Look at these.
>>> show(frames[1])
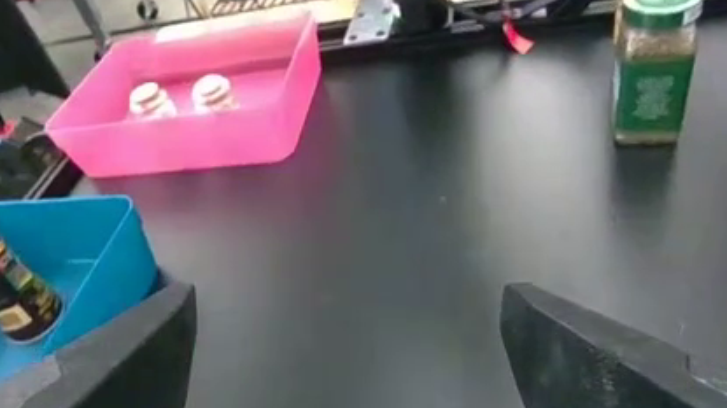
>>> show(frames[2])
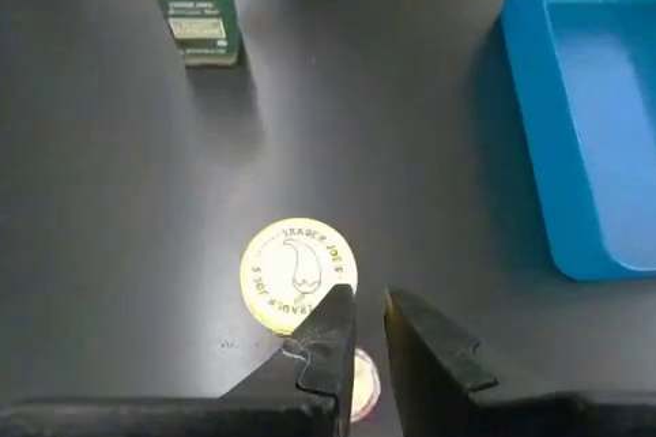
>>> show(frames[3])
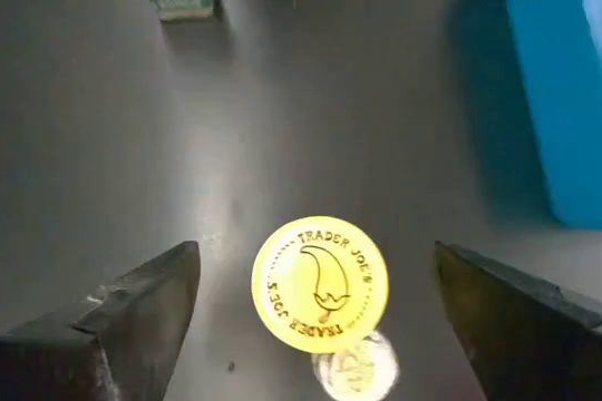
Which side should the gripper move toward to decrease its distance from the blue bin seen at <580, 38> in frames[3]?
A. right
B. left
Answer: A.
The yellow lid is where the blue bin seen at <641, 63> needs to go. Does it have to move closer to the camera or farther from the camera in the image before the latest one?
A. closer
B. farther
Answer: A.
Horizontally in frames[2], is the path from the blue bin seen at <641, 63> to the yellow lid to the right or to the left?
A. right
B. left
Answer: B.
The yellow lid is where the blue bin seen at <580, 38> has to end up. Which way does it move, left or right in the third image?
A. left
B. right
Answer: A.
